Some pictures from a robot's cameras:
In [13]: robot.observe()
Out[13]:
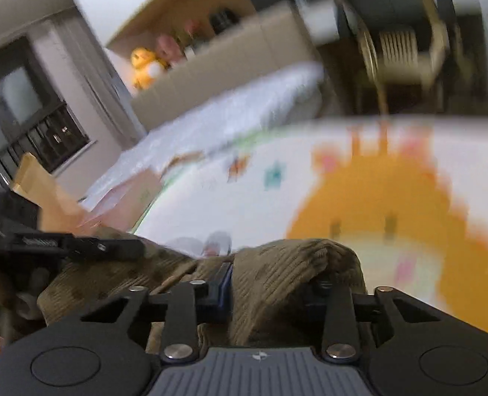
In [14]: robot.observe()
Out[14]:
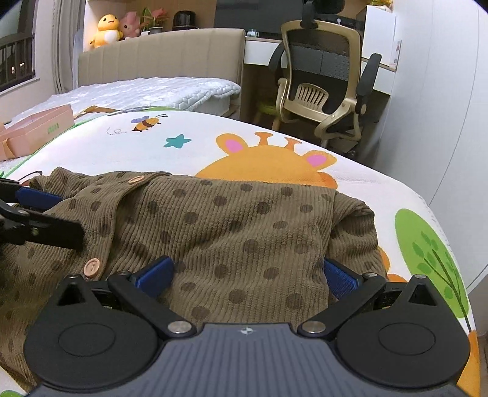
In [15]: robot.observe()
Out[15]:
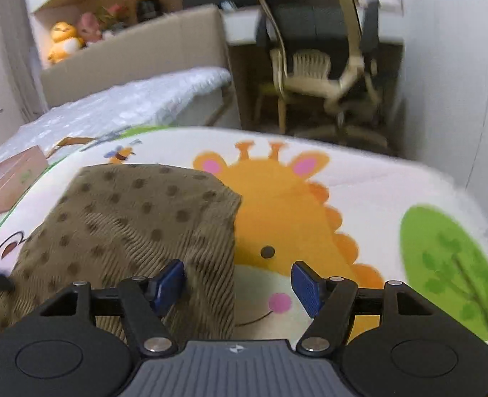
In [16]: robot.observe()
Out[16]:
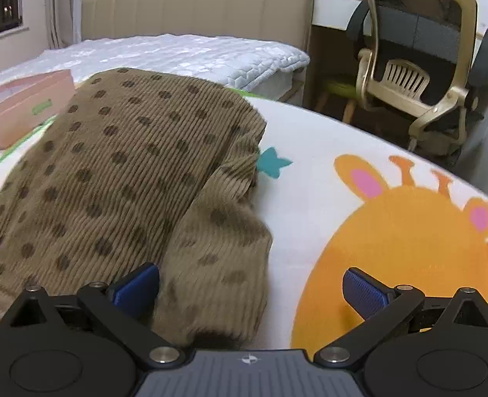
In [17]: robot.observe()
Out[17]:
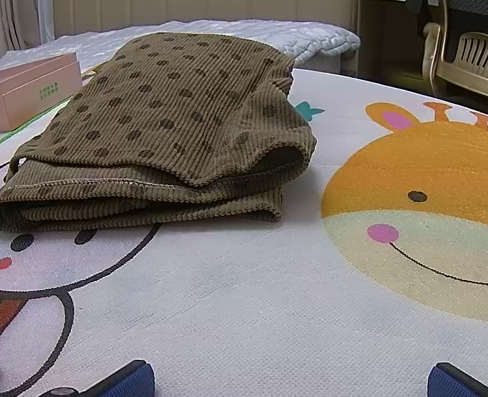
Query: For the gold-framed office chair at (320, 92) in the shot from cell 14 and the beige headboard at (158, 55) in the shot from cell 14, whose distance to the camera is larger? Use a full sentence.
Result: Comparing how far the gold-framed office chair at (320, 92) in the shot from cell 14 and the beige headboard at (158, 55) in the shot from cell 14 are from the camera, the farther is the beige headboard.
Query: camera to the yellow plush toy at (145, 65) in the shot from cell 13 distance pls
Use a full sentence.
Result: The estimated depth of the yellow plush toy at (145, 65) in the shot from cell 13 from the camera is 78.6 in.
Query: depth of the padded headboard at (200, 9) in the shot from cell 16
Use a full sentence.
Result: The range from the camera to the padded headboard at (200, 9) in the shot from cell 16 is 47.1 in.
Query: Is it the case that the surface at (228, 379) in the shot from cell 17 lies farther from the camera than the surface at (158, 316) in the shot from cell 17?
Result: no
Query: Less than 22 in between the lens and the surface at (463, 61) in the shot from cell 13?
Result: no
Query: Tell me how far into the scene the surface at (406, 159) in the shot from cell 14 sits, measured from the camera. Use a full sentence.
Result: Along the camera's viewing axis, the surface at (406, 159) in the shot from cell 14 is 35.3 in out.
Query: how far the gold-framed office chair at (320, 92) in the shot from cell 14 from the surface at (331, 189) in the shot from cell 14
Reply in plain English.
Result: Straight-line distance, the gold-framed office chair at (320, 92) in the shot from cell 14 to the surface at (331, 189) in the shot from cell 14: 39.6 in.
